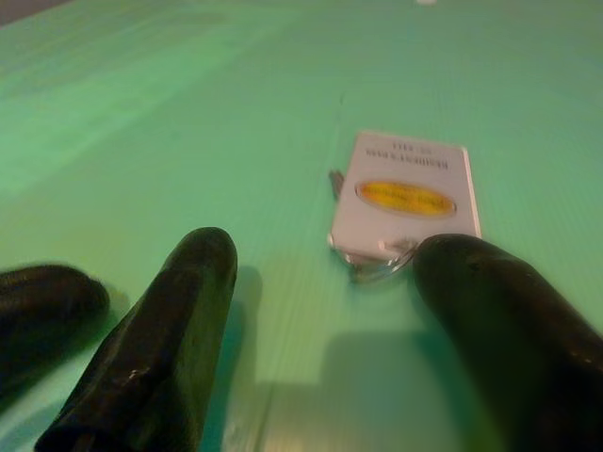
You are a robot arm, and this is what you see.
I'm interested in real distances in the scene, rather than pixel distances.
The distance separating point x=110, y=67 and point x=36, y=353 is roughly 0.224m.
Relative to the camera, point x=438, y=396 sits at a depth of 0.095m.
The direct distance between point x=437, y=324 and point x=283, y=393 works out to 0.048m.
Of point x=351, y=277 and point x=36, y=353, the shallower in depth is point x=36, y=353.
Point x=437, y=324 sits 0.110m from the camera.
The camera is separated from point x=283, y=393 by 0.097m.
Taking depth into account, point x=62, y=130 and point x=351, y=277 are 0.176m apart.
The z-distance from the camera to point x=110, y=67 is 0.259m.
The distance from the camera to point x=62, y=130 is 0.200m.
